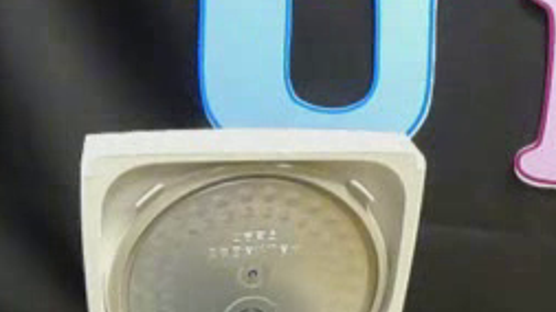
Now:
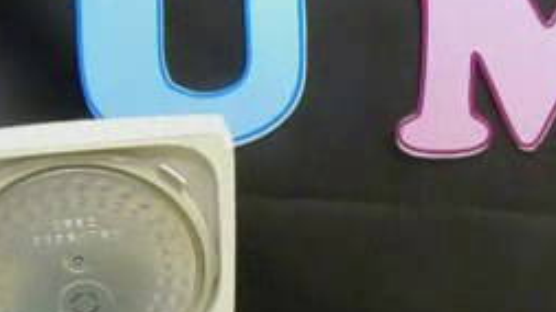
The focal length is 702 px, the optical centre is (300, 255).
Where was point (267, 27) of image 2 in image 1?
[396, 47]
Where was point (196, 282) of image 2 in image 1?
[365, 302]
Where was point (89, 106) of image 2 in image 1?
[207, 114]
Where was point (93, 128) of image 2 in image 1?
[278, 137]
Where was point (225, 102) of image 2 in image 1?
[351, 118]
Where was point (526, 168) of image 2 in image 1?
out of view
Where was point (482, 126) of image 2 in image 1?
out of view
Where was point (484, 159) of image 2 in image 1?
out of view
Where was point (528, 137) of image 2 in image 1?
out of view
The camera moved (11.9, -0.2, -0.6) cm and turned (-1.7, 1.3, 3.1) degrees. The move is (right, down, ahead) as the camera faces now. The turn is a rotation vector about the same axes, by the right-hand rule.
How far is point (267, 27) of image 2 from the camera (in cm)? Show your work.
Same point in image 1: (396, 47)
Lens distortion: too large to triangulate
Depth by eye ≈ 78.3 cm
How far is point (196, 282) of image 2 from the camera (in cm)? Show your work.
Same point in image 1: (365, 302)
Lens distortion: too large to triangulate
Depth by eye ≈ 54.5 cm
